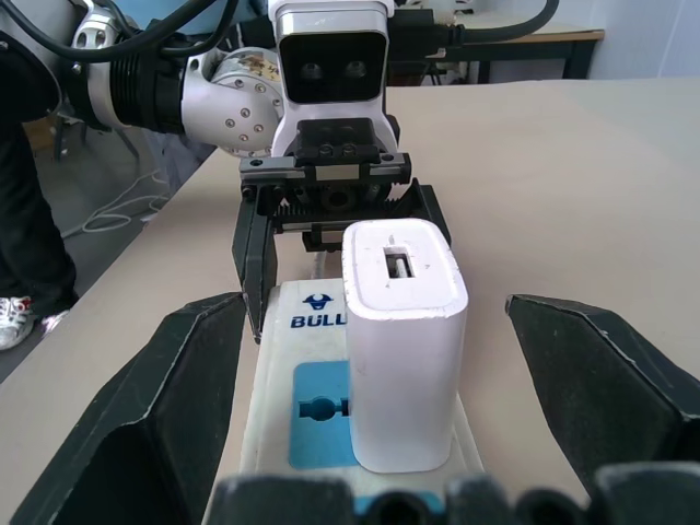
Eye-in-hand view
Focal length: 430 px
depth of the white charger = 4 in.
